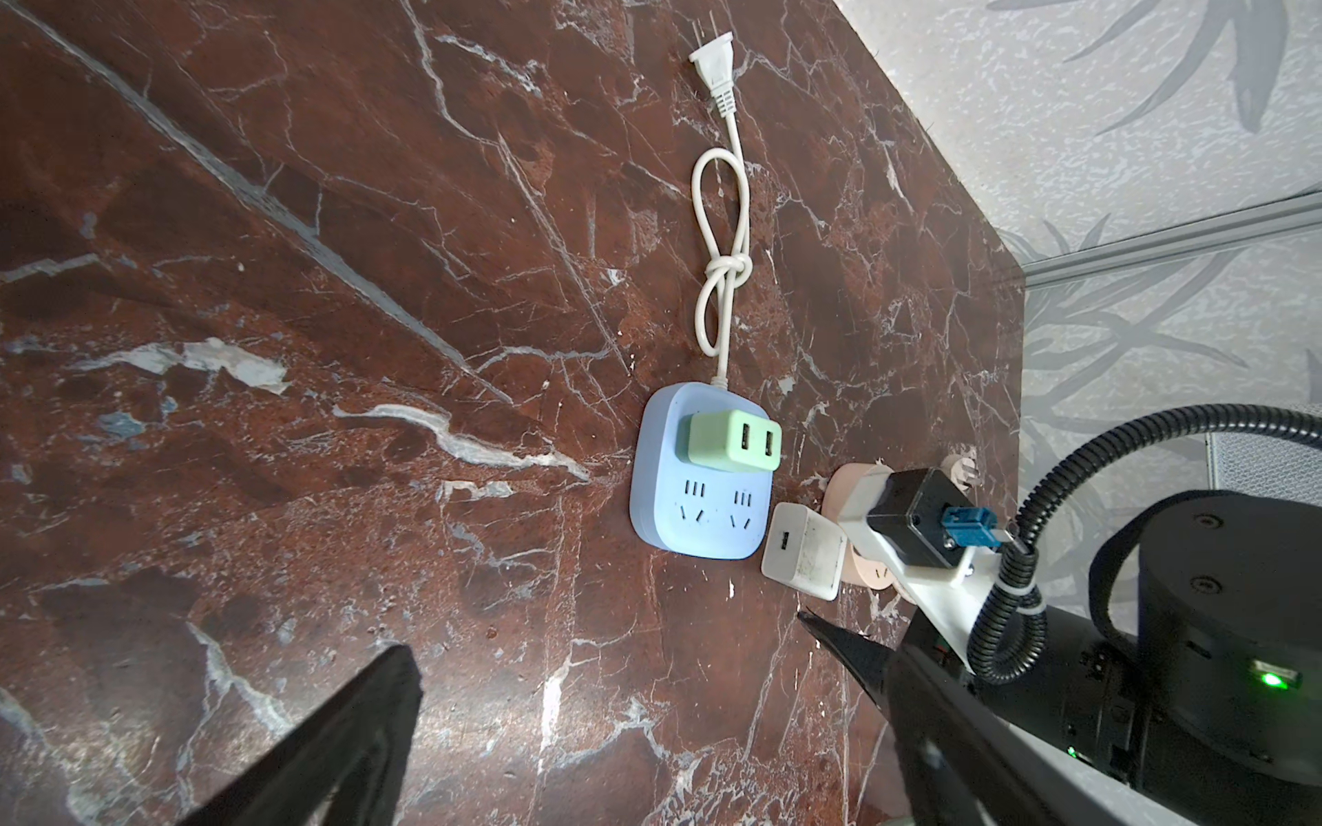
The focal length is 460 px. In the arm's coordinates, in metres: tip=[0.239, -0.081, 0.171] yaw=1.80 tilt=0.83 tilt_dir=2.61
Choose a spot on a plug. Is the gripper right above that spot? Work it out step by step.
Plug: at (805, 540)
Where the gripper would land: (447, 554)
Gap right in the picture ~ 0.237 m
Gap up in the picture ~ -0.012 m, after correcting for the viewing angle (in raw pixels, the point is above the landing spot)
Picture right, in the arm's axes = (cos(yaw), sin(yaw)) = (cos(1.80), sin(1.80)) = (-0.227, 0.974)
Picture up, in the arm's axes = (-sin(yaw), cos(yaw)) = (-0.974, -0.227)
Move = gap right * picture right + gap up * picture up = 0.237 * (-0.227, 0.974) + (-0.012) * (-0.974, -0.227) = (-0.042, 0.234) m
New position = tip + move = (0.239, -0.081) + (-0.042, 0.234) = (0.197, 0.153) m
Length of the move = sqrt((-0.042)**2 + 0.234**2) = 0.238 m
Lined up (within 0.02 m)? 0.238 >= 0.02, so no
